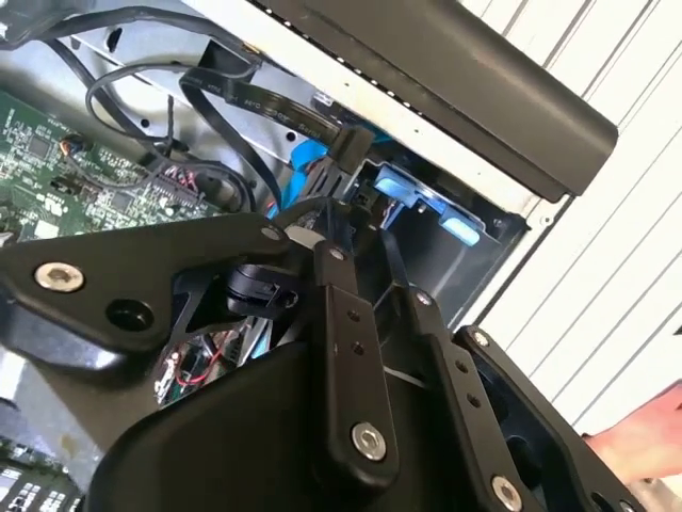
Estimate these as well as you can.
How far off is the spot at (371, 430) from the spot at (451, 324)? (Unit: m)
0.119 metres.
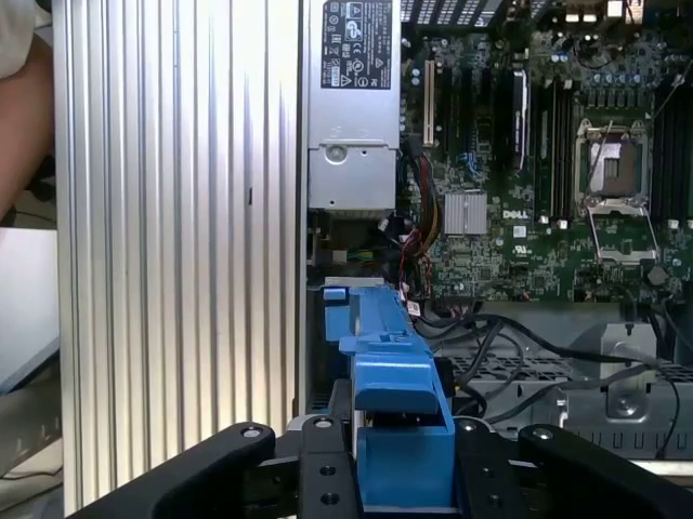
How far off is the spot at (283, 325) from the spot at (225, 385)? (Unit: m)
0.093 metres.
